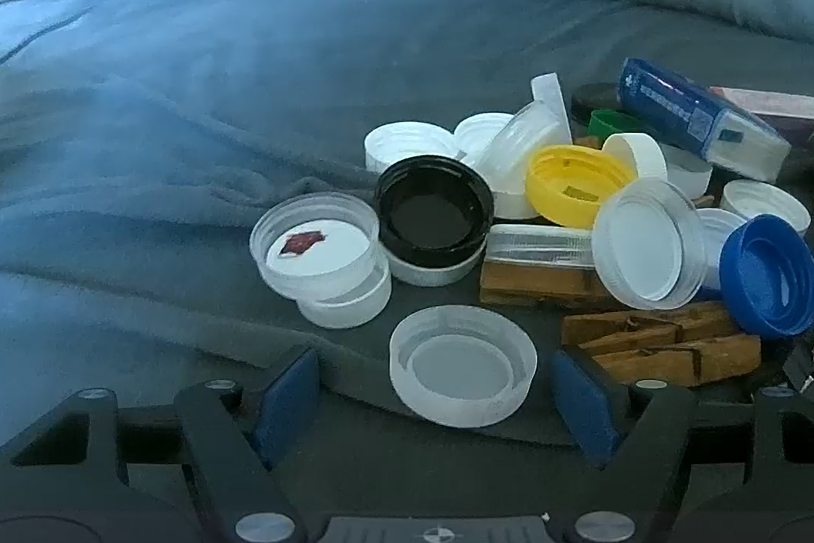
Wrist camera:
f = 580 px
[request] If the picture were mirrored vertically, on which side of the yellow lid at (569, 182) would the black lid at (432, 203) show up, right or left?
(1) left (2) right
[reply] (1) left
[request] Knock the yellow lid at (569, 182) into the blue cap at (771, 280): which way does the blue cap at (771, 280) go on camera, left or right?
(1) left (2) right
[reply] (2) right
[request] Scanning upward from the bottom edge of the image, which of the yellow lid at (569, 182) or the blue cap at (771, 280) do you hit first?
(1) the yellow lid (2) the blue cap
[reply] (2) the blue cap
[request] Would a gripper nudging the blue cap at (771, 280) straight to the image's closest side edge push it right or left?
(1) right (2) left
[reply] (1) right
